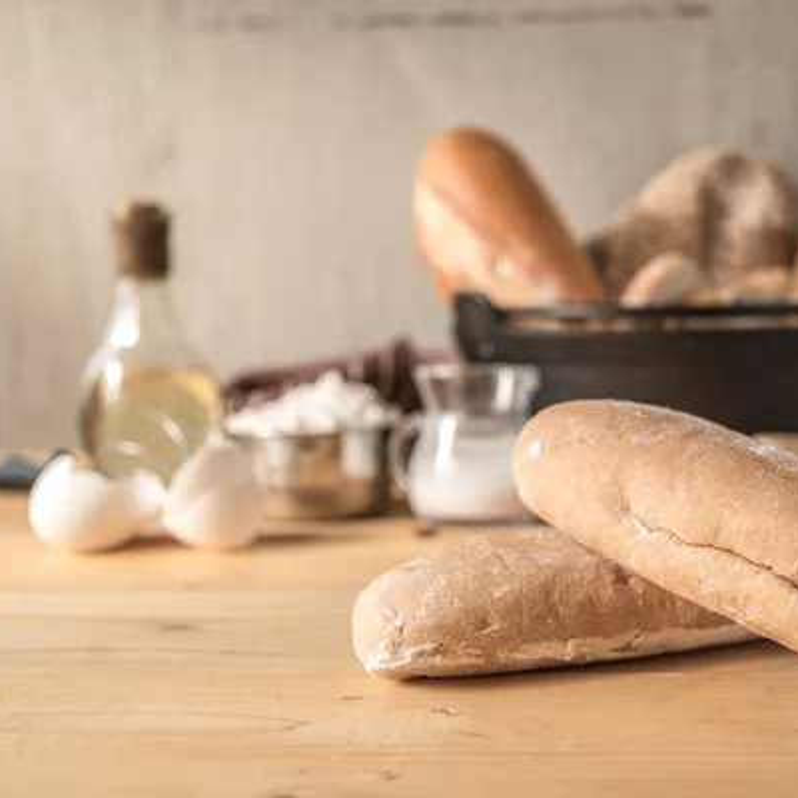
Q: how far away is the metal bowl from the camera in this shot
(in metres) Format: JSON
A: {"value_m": 1.21}
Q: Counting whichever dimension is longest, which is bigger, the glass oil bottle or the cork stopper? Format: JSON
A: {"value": "glass oil bottle"}
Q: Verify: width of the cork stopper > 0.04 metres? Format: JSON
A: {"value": false}
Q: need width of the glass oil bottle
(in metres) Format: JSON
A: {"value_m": 0.07}
